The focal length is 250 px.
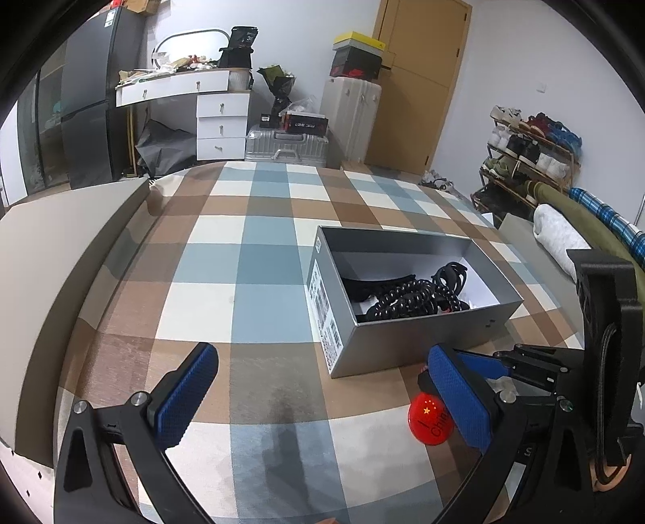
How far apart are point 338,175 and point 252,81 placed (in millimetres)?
1469

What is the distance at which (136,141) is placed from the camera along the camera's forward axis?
49.41 inches

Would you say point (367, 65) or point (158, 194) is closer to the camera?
point (158, 194)

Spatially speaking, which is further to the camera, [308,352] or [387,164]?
[387,164]

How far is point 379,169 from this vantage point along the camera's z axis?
207.8 centimetres

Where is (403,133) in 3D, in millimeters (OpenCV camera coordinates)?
(756, -1325, 1959)

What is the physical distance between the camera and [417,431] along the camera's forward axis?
0.451 feet

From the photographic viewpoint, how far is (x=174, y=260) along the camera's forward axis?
22.5 centimetres

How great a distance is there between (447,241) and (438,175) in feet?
7.13

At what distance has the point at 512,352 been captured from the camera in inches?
6.07

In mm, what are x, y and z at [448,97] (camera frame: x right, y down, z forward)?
(1217, -1725, 1710)

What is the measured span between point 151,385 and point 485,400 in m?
0.19

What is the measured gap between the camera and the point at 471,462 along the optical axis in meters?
0.12

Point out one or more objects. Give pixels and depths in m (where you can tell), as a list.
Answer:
- beige raised ledge (53, 262)
- badge (429, 419): 0.136 m
- box (403, 343): 0.154 m
- shoe rack (524, 161)

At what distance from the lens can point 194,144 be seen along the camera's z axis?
1.42 meters

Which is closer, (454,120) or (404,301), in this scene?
(404,301)

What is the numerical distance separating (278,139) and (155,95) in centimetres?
92.4

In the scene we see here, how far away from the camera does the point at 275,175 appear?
1.441ft
